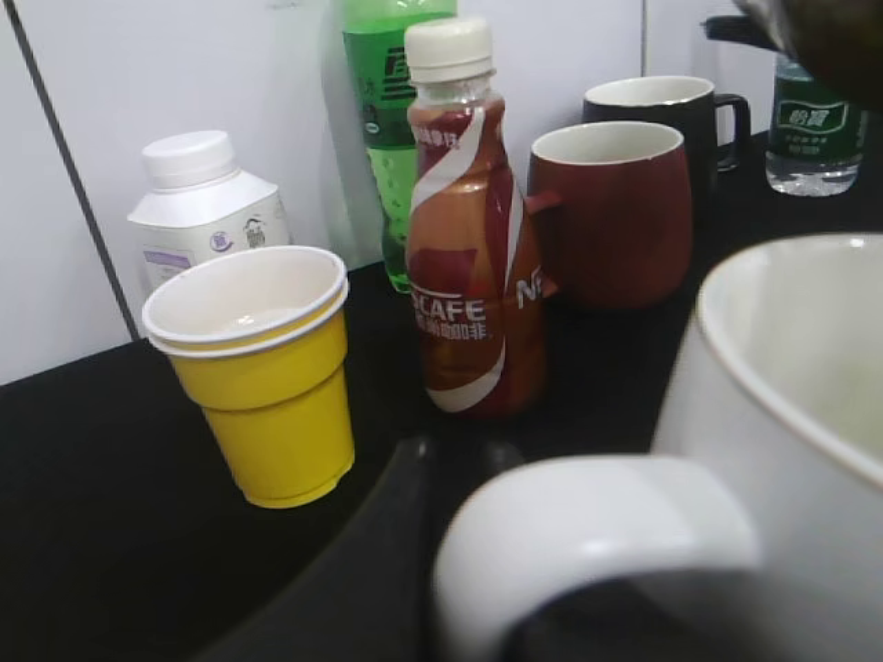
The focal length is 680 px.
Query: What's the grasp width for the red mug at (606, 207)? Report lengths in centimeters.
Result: 7.8 cm or so.
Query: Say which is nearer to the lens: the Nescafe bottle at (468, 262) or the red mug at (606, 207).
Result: The Nescafe bottle sits closer.
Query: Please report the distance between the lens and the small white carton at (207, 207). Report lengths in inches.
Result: It's about 11.5 in away.
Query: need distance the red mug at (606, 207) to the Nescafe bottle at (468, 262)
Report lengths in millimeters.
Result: About 108 mm, straight-line.
